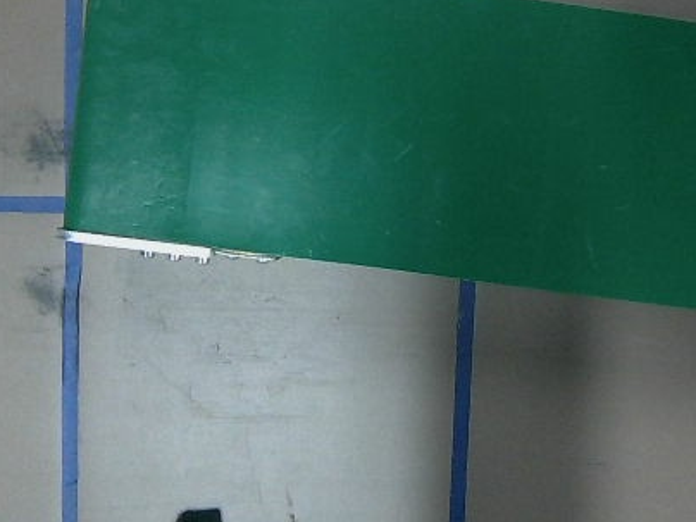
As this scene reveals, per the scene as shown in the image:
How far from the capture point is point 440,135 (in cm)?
41.5

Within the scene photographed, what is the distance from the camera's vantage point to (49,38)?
19.08 inches

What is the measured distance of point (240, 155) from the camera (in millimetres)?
419

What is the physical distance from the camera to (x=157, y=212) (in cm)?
42.2

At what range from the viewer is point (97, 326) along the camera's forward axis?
50.1 cm

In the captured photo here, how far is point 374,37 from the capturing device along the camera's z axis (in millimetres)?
411

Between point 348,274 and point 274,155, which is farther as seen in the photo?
point 348,274

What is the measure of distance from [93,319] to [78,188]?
4.24 inches

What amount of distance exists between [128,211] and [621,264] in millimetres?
261

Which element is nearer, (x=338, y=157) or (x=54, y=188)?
(x=338, y=157)

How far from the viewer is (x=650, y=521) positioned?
0.50m

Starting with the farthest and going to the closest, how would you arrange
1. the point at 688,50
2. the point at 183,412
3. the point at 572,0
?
the point at 183,412
the point at 572,0
the point at 688,50

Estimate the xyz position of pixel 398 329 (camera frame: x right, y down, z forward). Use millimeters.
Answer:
(32, 42, 492)

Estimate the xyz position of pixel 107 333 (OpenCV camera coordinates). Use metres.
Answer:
(-0.147, 0.044, 0.501)

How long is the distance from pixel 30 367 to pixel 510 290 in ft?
0.98

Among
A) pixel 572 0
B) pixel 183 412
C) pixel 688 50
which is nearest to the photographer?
pixel 688 50

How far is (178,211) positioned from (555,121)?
203mm

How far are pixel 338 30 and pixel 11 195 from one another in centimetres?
22.9

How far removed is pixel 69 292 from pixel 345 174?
0.647ft

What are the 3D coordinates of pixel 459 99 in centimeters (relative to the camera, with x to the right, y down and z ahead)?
(5.8, -8.5, 41.3)

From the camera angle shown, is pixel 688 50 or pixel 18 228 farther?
pixel 18 228

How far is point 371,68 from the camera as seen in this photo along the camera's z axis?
413 mm

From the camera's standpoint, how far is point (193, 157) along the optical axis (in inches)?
16.51
